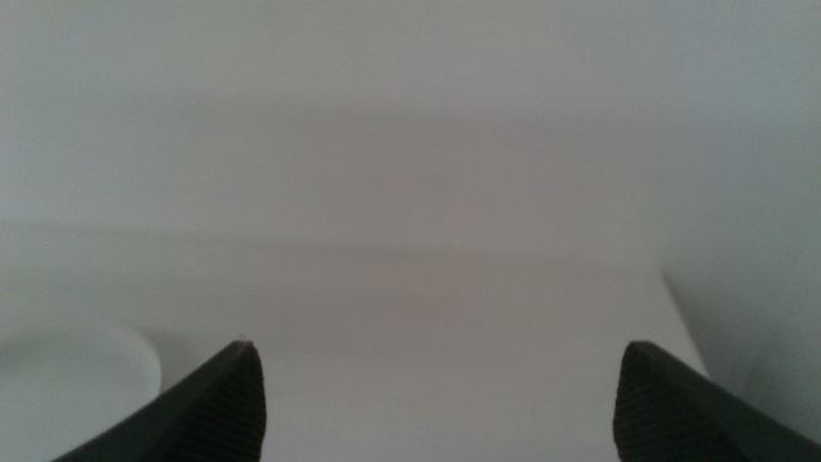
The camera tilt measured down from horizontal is 34 degrees.
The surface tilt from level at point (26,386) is 1 degree.
